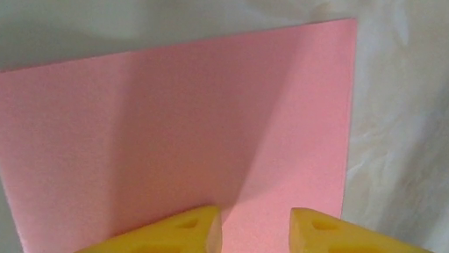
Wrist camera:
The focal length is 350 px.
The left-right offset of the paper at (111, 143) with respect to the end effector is 3cm to the left.
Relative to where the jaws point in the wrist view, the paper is 3cm up.
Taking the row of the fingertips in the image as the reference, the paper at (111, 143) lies above it.
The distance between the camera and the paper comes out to 7cm.
